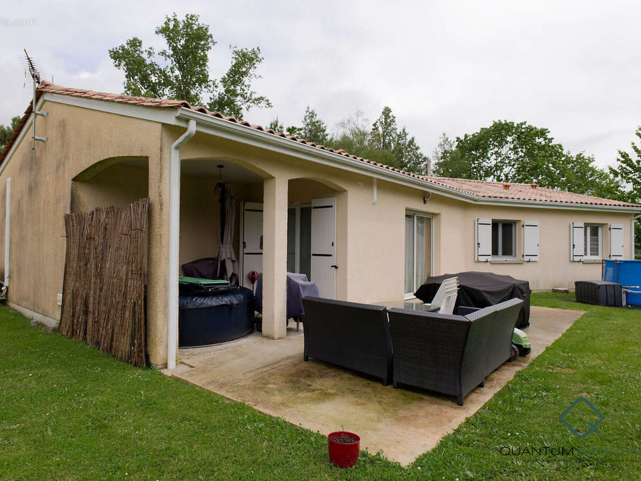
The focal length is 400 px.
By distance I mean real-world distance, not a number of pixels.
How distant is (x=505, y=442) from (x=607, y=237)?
1221 centimetres

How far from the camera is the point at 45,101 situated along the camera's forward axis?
253 inches

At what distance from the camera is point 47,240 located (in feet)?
20.8

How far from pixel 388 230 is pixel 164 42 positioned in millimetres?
20513

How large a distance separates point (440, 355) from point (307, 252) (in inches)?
186

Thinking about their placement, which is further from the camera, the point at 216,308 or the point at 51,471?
the point at 216,308

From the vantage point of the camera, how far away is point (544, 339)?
18.4ft

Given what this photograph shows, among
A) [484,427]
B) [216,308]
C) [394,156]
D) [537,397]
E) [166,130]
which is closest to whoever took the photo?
[484,427]

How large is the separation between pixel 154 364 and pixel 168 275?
0.94 meters

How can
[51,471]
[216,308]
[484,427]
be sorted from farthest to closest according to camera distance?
1. [216,308]
2. [484,427]
3. [51,471]

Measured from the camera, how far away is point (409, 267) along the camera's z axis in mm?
8811

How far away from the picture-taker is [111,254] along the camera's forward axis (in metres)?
4.62

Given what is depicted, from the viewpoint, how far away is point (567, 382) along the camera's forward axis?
384cm

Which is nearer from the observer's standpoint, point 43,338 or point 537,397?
point 537,397

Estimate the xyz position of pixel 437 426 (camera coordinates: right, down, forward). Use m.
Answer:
(0.84, 1.33, 2.91)

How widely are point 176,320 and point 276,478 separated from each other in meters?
2.39

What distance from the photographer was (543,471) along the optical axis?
233 cm

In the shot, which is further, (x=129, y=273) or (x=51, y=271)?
(x=51, y=271)

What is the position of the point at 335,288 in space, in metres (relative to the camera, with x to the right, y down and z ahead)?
(0.26, 0.80, 6.78)

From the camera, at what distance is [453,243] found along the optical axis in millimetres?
10070

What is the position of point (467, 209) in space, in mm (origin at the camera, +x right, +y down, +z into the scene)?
(3896, -816, 10829)

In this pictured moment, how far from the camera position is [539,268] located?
11459 mm

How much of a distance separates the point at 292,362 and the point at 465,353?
1.88 metres
